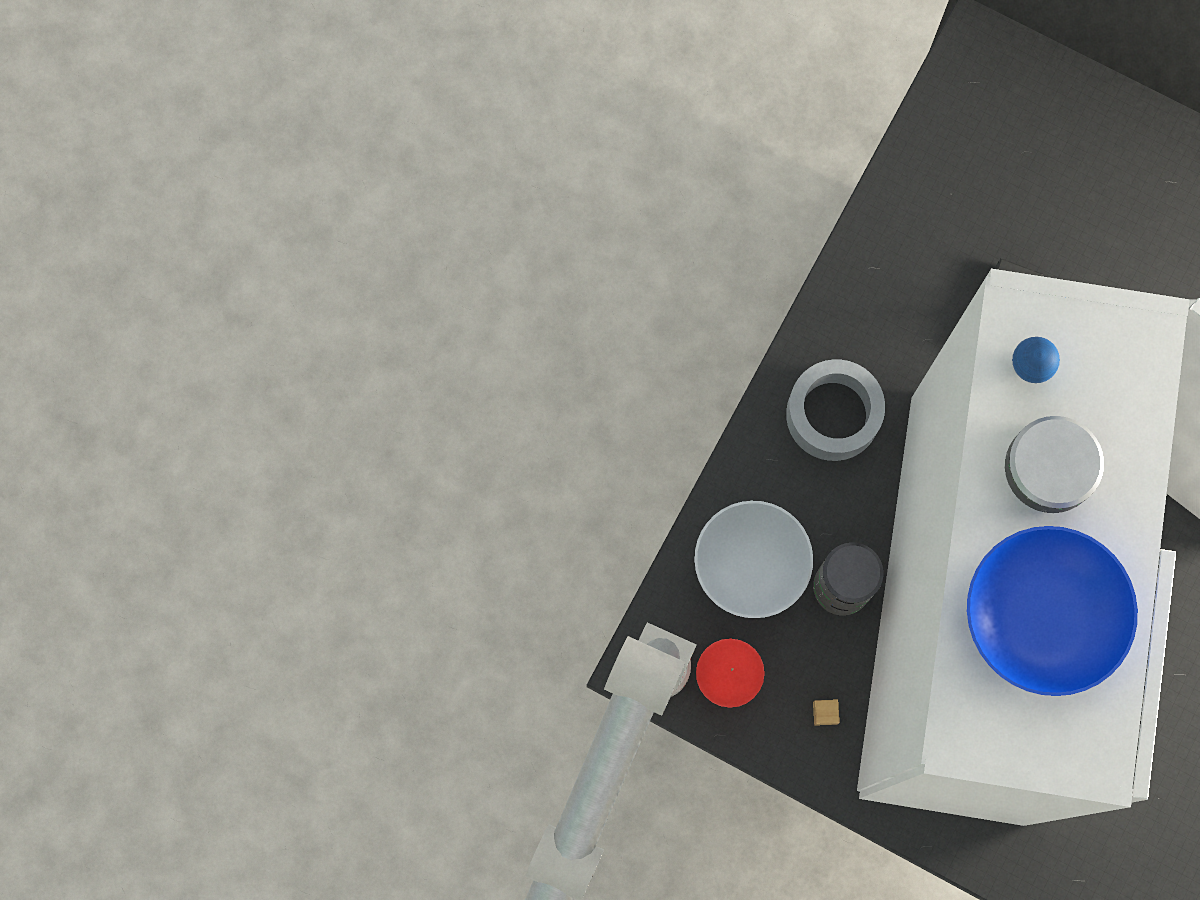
Tell me how far into the scene the point at (647,561) sits, measured from the camera. [m] Digits only. Answer: 3.46
How far is the cube at (826,712) to the can at (1054,464)? [m] Digits only. Answer: 0.58
Please report the distance between the lens and the can at (1054,464). [m] Digits only. Answer: 2.03
